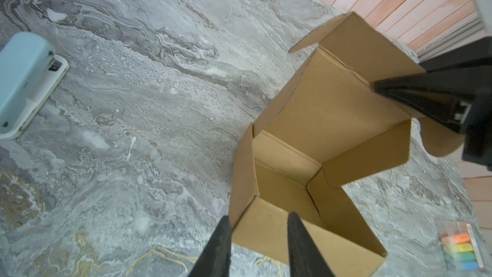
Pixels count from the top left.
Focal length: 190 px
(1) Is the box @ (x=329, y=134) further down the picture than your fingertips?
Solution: no
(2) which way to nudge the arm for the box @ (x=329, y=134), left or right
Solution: right
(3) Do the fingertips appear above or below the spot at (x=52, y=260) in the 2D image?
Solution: above
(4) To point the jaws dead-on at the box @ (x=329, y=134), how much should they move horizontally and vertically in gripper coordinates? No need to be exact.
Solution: right by 97 mm / down by 49 mm
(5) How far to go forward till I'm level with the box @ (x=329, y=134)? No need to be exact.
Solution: 157 mm
